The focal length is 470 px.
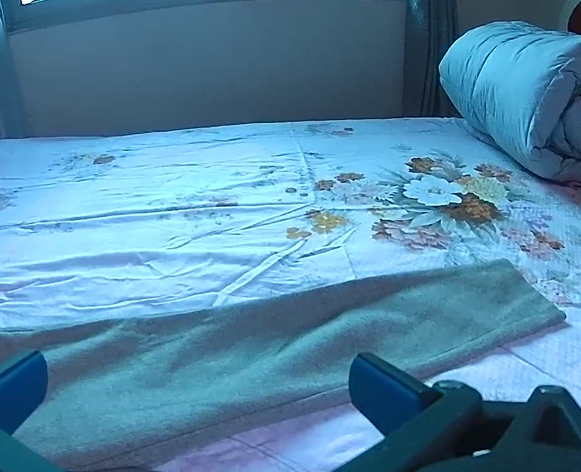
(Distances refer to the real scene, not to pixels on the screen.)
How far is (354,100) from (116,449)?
66.04 inches

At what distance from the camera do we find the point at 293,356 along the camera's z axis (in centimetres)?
47.7

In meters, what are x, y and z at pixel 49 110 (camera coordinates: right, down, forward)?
(-0.934, -0.508, 1.631)

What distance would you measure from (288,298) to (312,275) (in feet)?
0.23

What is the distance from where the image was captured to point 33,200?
2.879 ft

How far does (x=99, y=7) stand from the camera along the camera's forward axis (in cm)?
152.3

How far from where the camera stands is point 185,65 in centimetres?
164.4

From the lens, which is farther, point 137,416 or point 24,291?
point 24,291

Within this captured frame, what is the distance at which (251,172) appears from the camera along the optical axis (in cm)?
96.1

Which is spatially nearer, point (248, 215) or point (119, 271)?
point (119, 271)

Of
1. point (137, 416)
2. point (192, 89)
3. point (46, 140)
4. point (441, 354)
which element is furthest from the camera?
point (192, 89)

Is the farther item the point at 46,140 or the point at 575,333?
the point at 46,140

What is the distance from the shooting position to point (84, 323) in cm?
48.6

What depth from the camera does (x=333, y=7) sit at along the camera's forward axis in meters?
1.64

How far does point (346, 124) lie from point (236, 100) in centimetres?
58.8

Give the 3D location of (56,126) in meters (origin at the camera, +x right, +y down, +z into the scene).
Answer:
(-0.915, -0.446, 1.661)

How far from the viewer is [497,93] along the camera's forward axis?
0.97m

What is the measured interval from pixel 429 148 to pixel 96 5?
131.0cm

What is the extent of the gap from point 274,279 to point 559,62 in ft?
2.37

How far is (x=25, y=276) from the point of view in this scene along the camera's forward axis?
0.61 metres

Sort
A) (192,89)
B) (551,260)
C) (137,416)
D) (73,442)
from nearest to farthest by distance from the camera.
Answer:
(73,442)
(137,416)
(551,260)
(192,89)

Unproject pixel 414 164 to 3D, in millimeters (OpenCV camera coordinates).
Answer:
(277, -156, 1005)

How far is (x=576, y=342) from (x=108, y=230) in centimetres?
71.9
